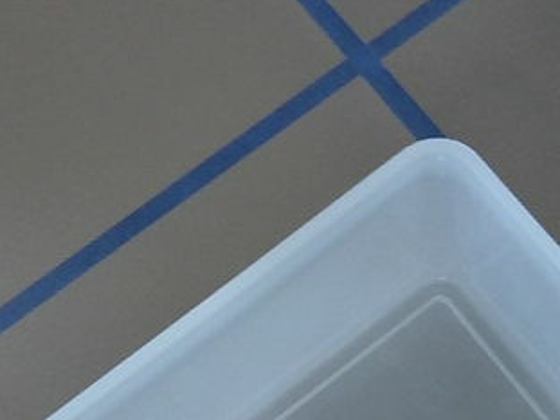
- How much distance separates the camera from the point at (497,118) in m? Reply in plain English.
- About 0.334 m.
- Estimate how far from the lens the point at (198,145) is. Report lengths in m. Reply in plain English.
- Roughly 0.356 m.
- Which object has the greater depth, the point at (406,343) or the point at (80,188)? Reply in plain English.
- I think the point at (80,188).
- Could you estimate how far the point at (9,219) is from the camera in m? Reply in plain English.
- Maybe 0.361 m.
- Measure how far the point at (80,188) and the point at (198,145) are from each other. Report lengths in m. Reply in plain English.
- My estimate is 0.053 m.
